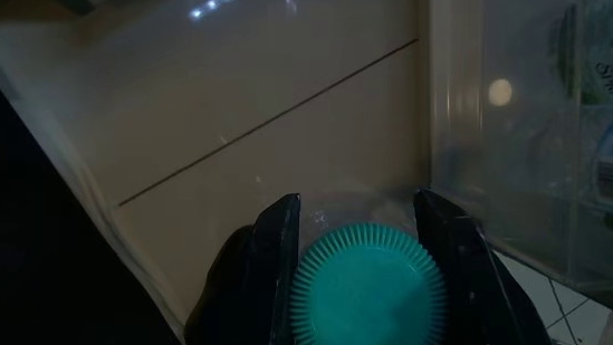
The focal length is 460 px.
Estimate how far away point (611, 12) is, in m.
0.279
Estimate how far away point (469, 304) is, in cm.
7.5
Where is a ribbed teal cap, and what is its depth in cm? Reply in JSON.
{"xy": [369, 306], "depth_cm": 8.0}
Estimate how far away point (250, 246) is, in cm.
8.7
